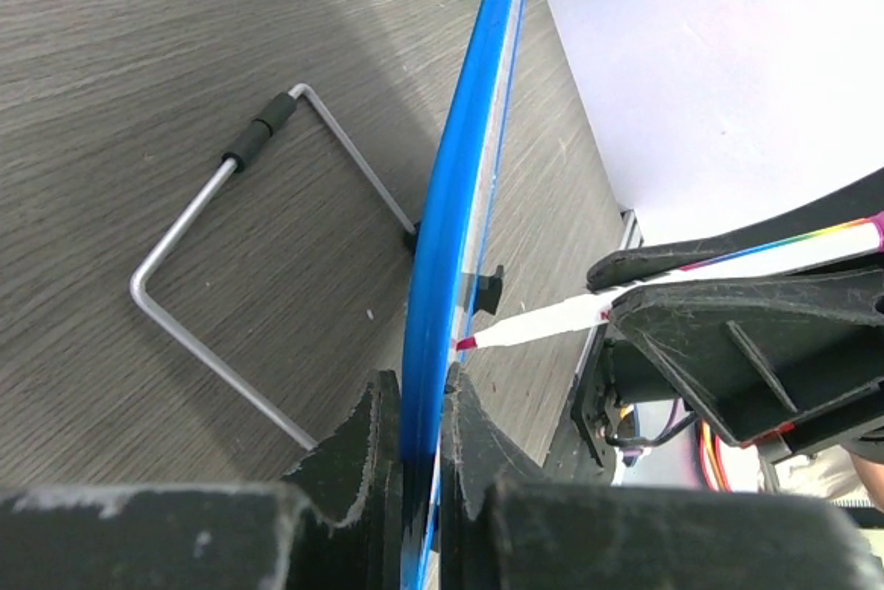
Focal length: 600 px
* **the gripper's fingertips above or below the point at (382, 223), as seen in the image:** below
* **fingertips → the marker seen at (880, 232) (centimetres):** 15
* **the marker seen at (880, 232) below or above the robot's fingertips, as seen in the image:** above
